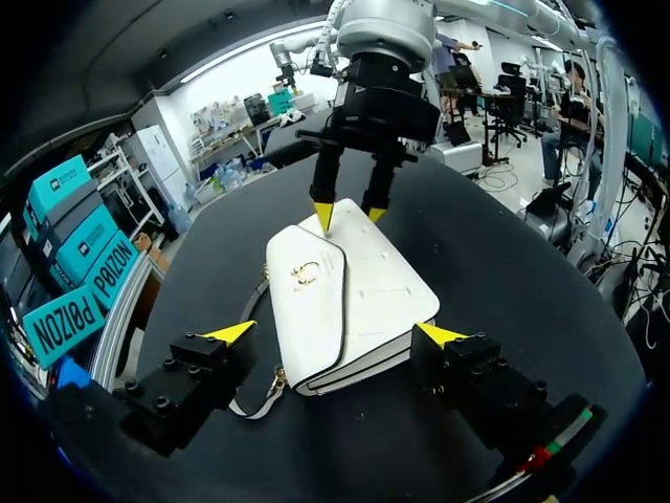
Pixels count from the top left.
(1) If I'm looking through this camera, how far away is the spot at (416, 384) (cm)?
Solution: 15.5
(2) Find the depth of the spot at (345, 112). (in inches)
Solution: 6.5
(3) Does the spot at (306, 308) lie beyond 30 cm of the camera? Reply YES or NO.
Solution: NO
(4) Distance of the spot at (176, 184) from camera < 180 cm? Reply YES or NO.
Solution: NO
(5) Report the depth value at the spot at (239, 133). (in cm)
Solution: 396.6
